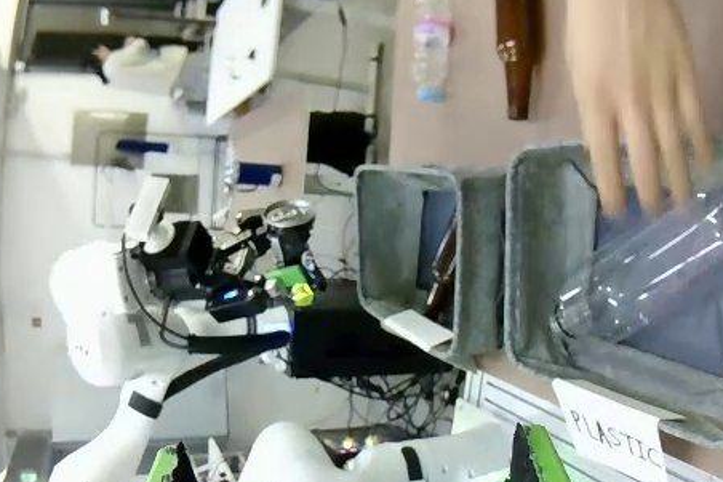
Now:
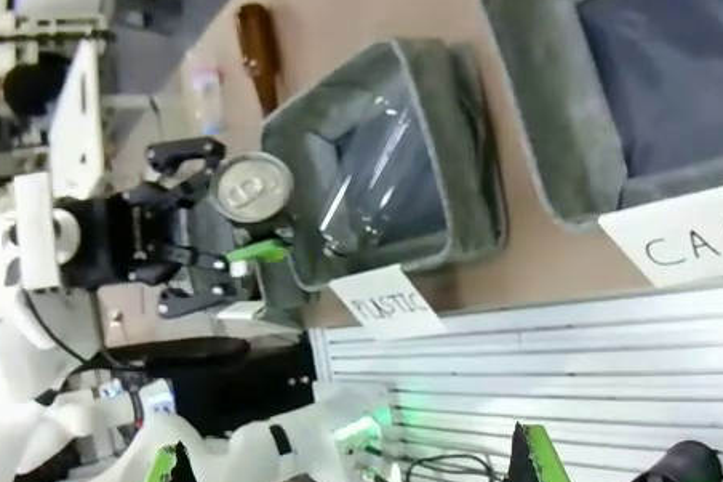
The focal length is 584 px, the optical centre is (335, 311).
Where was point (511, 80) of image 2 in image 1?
out of view
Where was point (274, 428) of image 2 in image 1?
[407, 450]
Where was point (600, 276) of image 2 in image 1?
out of view
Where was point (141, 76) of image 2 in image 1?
out of view
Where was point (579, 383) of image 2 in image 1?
out of view
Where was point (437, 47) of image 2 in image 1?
out of view
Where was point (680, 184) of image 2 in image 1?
out of view
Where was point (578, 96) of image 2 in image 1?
out of view
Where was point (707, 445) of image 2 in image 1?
out of view
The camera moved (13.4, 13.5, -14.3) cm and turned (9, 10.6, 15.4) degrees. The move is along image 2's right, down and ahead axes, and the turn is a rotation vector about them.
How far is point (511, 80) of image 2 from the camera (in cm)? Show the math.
Match in image 1: out of view, so can't triangulate
Depth by eye ≈ 41.7 cm
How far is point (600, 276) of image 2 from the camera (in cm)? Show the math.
Match in image 1: out of view, so can't triangulate
Depth by eye ≈ 48.6 cm
